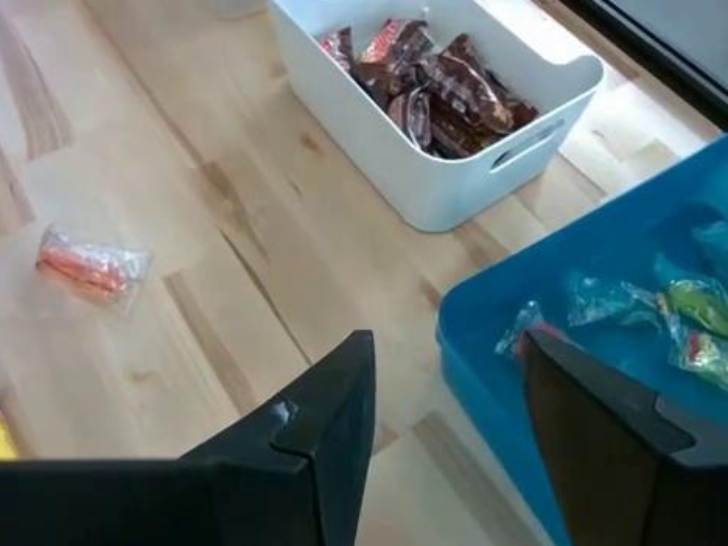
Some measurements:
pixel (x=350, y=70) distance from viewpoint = 35.8 centimeters.
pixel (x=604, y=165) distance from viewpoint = 35.1 centimeters.
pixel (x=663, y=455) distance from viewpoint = 5.7 centimeters.
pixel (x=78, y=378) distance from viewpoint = 28.5 centimeters.
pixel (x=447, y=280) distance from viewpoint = 30.9 centimeters.
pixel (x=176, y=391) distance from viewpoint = 28.2 centimeters.
